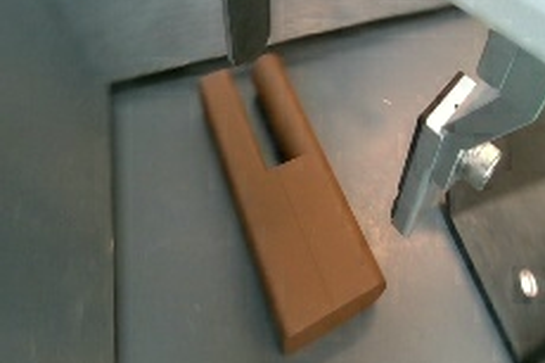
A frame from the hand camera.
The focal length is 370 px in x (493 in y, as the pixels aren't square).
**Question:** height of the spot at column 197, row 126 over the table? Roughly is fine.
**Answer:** Its height is 0 millimetres.

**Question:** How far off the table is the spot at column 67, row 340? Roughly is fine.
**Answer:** It's 25 millimetres up.

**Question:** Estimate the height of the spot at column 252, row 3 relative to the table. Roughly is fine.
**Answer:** It's 109 millimetres up.

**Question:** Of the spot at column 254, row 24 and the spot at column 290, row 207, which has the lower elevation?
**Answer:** It's the spot at column 290, row 207.

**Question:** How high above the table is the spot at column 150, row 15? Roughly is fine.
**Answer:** It's 31 millimetres up.

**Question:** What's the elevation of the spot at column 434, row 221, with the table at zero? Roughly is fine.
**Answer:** Its height is 0 millimetres.

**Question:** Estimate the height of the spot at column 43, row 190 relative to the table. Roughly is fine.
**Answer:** It's 37 millimetres up.

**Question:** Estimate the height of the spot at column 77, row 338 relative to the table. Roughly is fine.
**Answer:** Its height is 22 millimetres.

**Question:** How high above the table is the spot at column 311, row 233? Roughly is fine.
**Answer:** Its height is 24 millimetres.

